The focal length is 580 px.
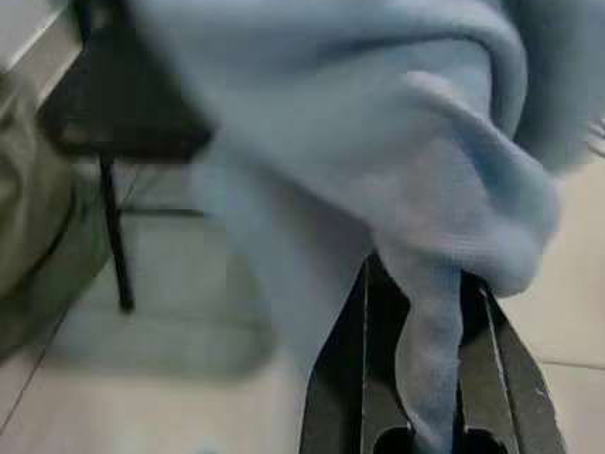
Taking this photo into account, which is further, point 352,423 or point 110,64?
point 110,64

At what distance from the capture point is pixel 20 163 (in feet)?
2.990

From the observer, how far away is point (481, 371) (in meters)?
0.070

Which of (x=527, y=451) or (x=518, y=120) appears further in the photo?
(x=518, y=120)

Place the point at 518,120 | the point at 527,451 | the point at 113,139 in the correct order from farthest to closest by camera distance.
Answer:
1. the point at 113,139
2. the point at 518,120
3. the point at 527,451

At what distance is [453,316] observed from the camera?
0.234 feet

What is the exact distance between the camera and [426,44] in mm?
81

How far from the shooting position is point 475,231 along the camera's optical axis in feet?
0.243

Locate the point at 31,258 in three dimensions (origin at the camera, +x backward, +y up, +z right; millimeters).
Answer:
(-960, -48, -431)

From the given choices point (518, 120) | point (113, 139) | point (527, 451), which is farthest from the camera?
point (113, 139)

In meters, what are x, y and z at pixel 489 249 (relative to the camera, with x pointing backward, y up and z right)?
(-0.074, -0.003, 0.025)

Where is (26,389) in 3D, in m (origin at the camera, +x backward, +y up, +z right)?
(-0.949, -0.251, -0.428)

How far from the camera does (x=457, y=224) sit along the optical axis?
74 mm

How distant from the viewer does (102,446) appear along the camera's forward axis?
34.71 inches

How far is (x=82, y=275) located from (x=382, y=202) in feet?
3.481

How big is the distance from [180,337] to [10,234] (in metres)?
0.300

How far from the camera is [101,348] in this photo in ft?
3.189

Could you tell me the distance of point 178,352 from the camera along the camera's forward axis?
0.946m

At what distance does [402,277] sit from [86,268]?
106.5 centimetres

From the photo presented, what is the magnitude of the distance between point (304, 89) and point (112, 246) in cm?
96.7

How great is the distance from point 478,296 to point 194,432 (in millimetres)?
867

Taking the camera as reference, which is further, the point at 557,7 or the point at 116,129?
the point at 116,129

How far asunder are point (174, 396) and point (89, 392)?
13.6 cm
